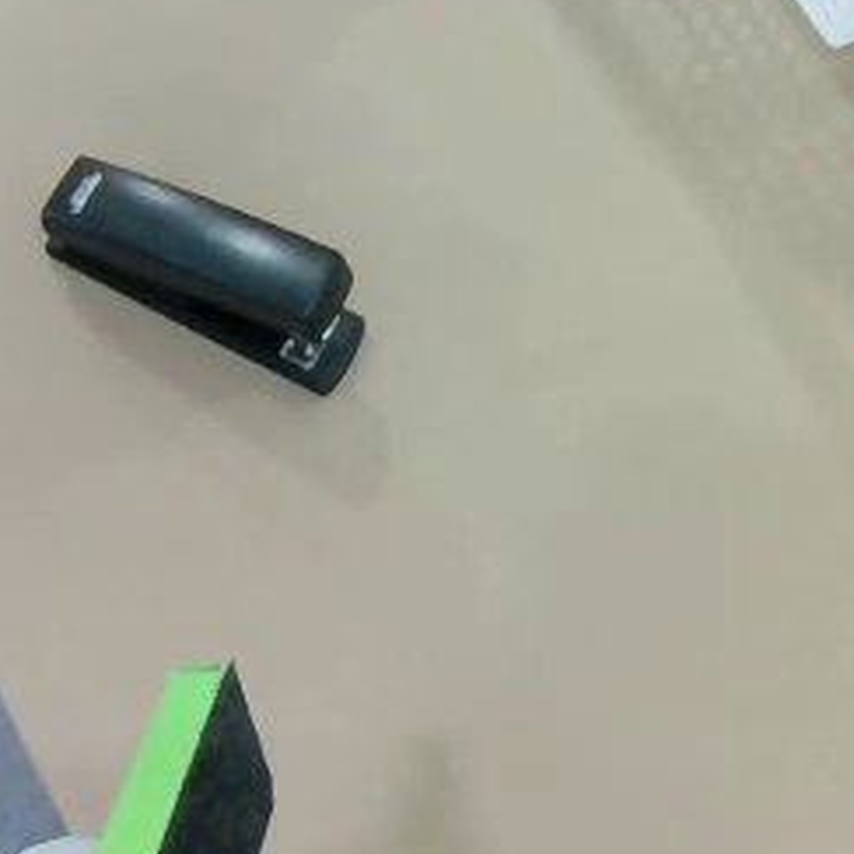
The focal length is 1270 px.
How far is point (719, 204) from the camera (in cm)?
51.2
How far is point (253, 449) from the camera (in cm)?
44.4
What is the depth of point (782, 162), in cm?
52.5
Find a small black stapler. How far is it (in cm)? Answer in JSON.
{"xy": [246, 285], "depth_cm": 40.5}
